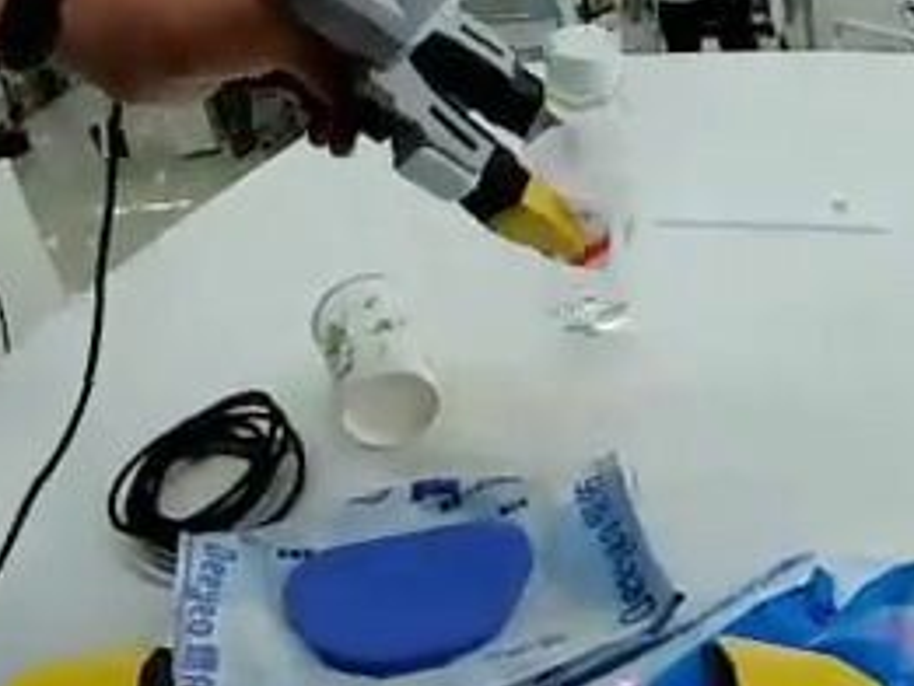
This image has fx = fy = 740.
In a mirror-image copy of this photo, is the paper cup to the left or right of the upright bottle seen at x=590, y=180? right
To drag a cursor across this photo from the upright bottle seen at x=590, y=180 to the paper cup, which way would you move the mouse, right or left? left
